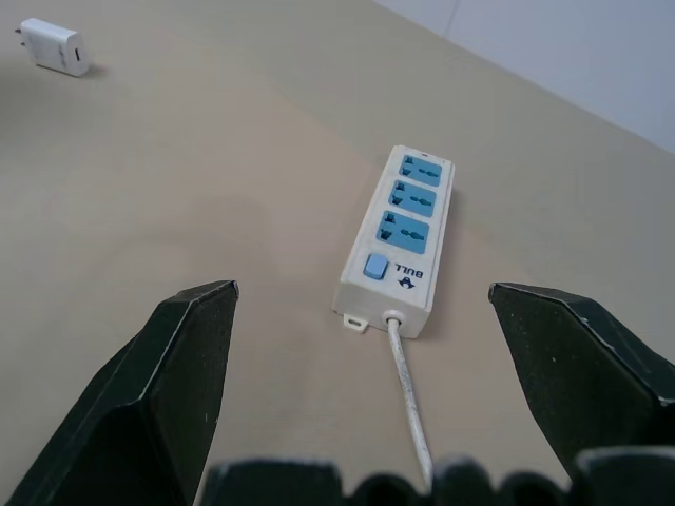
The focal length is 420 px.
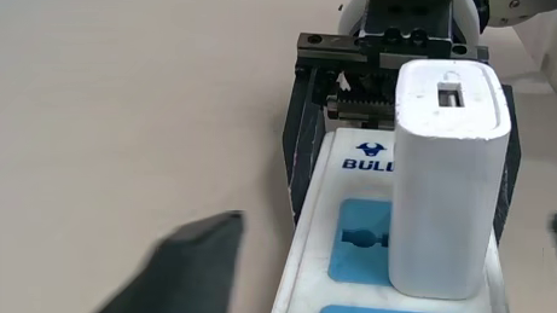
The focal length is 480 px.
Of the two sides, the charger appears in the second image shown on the right.
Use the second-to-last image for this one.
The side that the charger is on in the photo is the left.
